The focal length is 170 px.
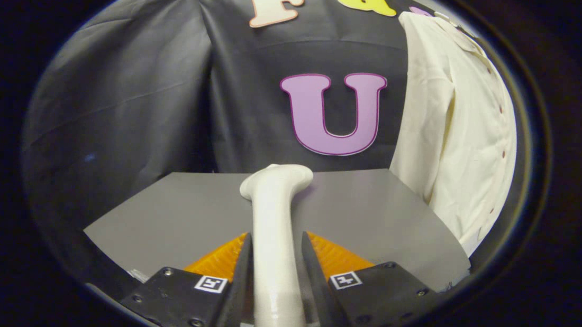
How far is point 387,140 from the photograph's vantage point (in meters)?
0.51

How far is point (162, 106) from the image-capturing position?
34.5 cm

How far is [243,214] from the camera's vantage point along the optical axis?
19.7cm

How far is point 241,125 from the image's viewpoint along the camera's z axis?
1.734ft

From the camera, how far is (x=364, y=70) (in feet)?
1.42

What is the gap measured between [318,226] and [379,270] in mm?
108

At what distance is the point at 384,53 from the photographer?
1.281 feet

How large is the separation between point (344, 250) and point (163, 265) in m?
0.16

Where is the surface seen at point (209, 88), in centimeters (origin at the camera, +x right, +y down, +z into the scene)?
(-25.1, -27.1, 45.0)

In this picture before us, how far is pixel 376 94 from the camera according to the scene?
445mm

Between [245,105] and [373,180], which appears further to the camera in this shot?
[245,105]

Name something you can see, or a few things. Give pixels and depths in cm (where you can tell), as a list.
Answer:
- cream buttoned shirt (465, 134)
- white garment steamer (275, 229)
- flat grey table (190, 213): 19.2 cm

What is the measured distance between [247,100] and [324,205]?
456mm

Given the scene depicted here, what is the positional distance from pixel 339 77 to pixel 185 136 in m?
0.49

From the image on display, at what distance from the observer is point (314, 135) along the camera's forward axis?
21.14 inches

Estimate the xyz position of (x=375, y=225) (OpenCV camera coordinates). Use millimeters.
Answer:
(93, 77, 160)

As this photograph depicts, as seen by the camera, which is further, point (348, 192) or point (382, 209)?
point (348, 192)

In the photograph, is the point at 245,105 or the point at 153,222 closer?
the point at 153,222
